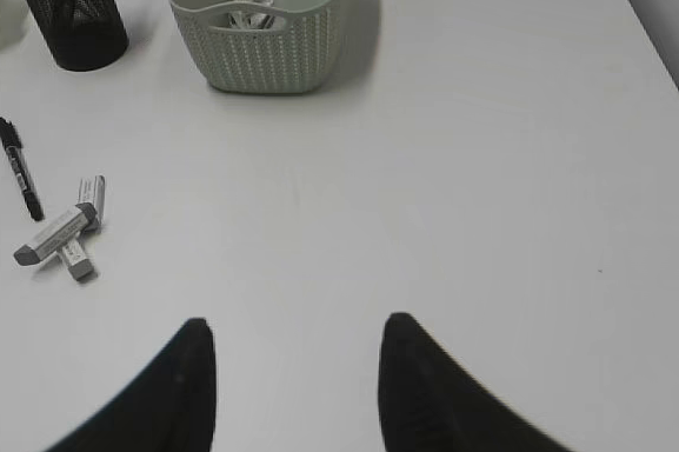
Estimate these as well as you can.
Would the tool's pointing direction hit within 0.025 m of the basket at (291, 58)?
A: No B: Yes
B

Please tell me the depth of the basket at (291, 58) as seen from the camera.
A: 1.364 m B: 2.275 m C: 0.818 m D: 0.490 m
D

